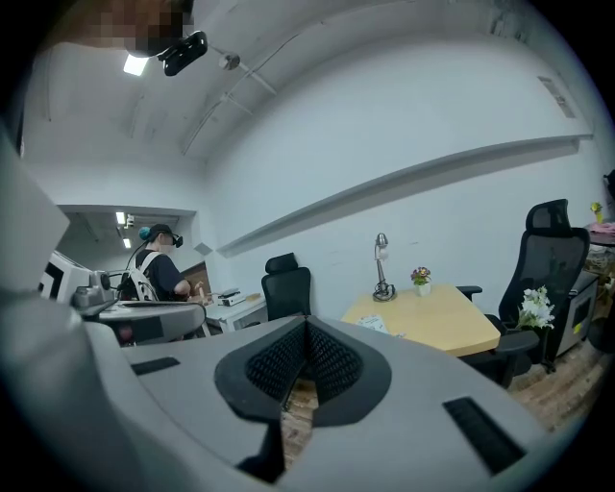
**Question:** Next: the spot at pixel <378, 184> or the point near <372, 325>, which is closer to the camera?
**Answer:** the point near <372, 325>

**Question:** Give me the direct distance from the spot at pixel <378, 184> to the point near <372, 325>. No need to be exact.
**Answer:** 972 millimeters

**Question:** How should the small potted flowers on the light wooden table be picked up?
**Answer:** Gently, by the pot.

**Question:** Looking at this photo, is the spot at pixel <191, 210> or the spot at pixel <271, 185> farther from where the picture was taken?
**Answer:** the spot at pixel <191, 210>

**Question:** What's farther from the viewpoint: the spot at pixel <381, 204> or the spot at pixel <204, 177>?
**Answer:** the spot at pixel <204, 177>

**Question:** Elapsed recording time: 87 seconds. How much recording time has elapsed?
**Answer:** The elapsed recording time is 87 seconds.

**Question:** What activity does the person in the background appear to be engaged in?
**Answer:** Possibly operating a robot remotely.

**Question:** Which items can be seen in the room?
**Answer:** There are office chairs, tables, a desk lamp, flowers and a person wearing a headset.

